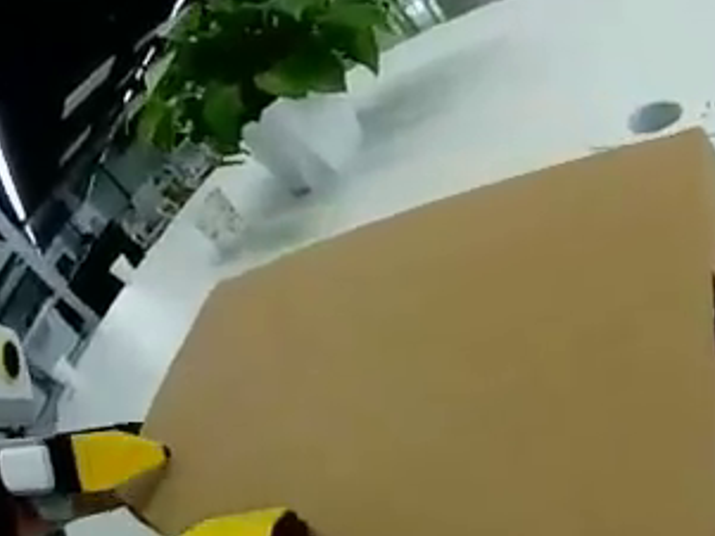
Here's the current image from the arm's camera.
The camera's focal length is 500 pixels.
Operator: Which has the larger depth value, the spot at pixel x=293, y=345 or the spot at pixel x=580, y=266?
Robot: It would be the spot at pixel x=293, y=345.
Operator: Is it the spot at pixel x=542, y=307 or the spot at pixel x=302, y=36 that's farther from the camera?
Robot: The spot at pixel x=302, y=36 is deeper.
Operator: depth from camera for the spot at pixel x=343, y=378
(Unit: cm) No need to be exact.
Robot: Roughly 15 cm from the viewpoint.
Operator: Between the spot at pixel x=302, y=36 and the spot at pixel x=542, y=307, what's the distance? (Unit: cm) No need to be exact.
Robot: 54 cm or so.
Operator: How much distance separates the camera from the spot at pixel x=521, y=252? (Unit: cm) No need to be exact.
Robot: Depth: 13 cm.
